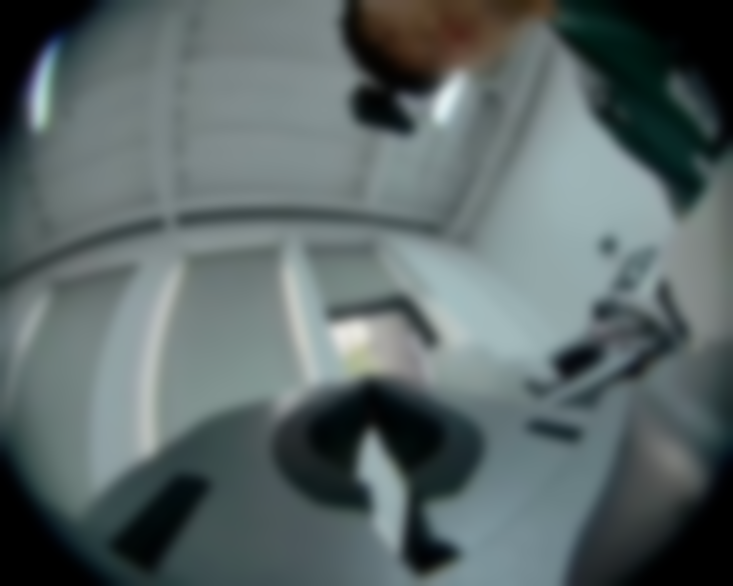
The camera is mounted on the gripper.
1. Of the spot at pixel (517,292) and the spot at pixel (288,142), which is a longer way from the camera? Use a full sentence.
Checking the spot at pixel (517,292) against the spot at pixel (288,142), the farther from the camera turns out to be the spot at pixel (517,292).
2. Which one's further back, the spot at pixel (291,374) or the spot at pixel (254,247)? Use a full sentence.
Of the pair the spot at pixel (291,374) and the spot at pixel (254,247), the one farther out is the spot at pixel (254,247).
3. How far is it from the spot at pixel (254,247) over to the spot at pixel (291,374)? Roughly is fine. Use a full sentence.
A straight line from the spot at pixel (254,247) to the spot at pixel (291,374) would be 978 millimetres long.
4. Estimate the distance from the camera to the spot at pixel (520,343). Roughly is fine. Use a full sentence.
The spot at pixel (520,343) has a depth from the camera of 1005 millimetres.
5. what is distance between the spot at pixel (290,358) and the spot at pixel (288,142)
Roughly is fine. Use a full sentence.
The spot at pixel (288,142) lies at a distance from the spot at pixel (290,358) of about 1448 millimetres.
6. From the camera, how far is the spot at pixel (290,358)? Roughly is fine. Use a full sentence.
Judging by eye, the spot at pixel (290,358) is 719 millimetres from the camera.
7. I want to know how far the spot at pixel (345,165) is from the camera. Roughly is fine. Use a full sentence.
The spot at pixel (345,165) lies at roughly 1282 millimetres from the camera.
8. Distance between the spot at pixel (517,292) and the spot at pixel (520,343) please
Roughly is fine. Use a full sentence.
Measured in 3D, the distance from the spot at pixel (517,292) to the spot at pixel (520,343) is 1028 millimetres.
